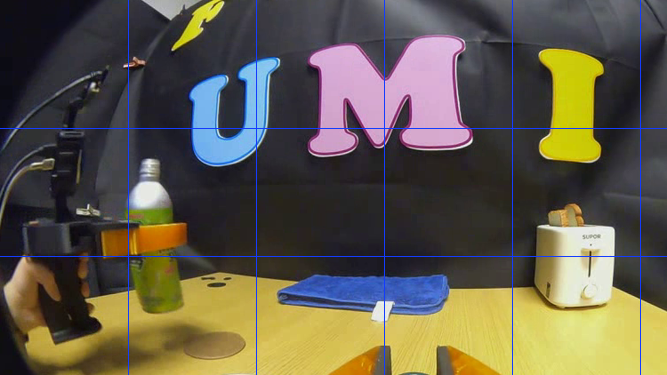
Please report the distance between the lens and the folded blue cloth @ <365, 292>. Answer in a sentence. The camera sees the folded blue cloth @ <365, 292> at a depth of 565 mm.
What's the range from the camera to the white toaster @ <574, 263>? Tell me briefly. The white toaster @ <574, 263> sits 315 mm from the camera.
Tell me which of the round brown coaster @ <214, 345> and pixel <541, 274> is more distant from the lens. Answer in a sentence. Between pixel <541, 274> and the round brown coaster @ <214, 345>, the one that lies farther from the camera is pixel <541, 274>.
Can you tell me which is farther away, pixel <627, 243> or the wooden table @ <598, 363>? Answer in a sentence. Comparing how far pixel <627, 243> and the wooden table @ <598, 363> are from the camera, the farther is pixel <627, 243>.
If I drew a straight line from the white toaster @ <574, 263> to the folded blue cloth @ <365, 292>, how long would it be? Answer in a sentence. The white toaster @ <574, 263> and the folded blue cloth @ <365, 292> sit about 420 mm from each other.
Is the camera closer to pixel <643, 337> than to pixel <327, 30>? Yes.
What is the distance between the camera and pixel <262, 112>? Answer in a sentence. The distance between the camera and pixel <262, 112> comes out to 755 mm.
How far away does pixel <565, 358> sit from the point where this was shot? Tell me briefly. Pixel <565, 358> has a depth from the camera of 187 mm.
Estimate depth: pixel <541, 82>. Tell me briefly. The distance from the camera to pixel <541, 82> is 473 mm.
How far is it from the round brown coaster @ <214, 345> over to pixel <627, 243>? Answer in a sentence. Pixel <627, 243> lies at a distance from the round brown coaster @ <214, 345> of about 860 mm.
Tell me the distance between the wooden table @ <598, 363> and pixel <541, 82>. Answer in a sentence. distance from the wooden table @ <598, 363> to pixel <541, 82> is roughly 620 mm
